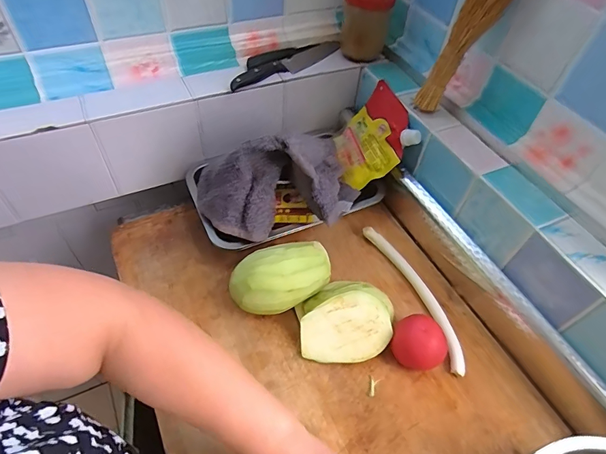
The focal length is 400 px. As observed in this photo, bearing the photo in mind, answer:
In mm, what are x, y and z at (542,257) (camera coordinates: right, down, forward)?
(286, 36, 472)

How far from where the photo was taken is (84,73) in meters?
0.583

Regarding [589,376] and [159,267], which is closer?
[589,376]

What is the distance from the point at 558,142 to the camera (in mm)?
505

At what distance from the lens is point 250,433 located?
353mm

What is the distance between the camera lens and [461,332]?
54.7 centimetres

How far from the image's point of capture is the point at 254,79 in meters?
0.614

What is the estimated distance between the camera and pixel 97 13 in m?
0.550

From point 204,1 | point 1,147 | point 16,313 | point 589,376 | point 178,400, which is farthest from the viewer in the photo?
point 204,1

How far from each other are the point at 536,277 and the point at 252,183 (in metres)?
0.383

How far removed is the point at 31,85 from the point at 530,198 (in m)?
0.699

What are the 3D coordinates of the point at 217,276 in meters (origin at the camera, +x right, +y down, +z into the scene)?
(-0.126, 0.074, 0.583)

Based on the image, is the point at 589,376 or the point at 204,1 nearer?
the point at 589,376

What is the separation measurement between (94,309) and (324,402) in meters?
0.303

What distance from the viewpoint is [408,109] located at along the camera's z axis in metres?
0.610

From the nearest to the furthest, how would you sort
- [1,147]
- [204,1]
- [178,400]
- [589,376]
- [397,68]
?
1. [178,400]
2. [589,376]
3. [1,147]
4. [204,1]
5. [397,68]

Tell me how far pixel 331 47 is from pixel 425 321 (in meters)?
0.491

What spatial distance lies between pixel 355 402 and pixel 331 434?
47mm

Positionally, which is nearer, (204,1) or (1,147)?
(1,147)

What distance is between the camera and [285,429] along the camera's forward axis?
1.219ft

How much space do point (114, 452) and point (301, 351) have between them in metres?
0.284

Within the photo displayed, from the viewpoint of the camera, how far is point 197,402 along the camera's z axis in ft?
1.101

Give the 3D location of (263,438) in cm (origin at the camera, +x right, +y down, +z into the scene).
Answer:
(-3.6, 19.2, 35.7)
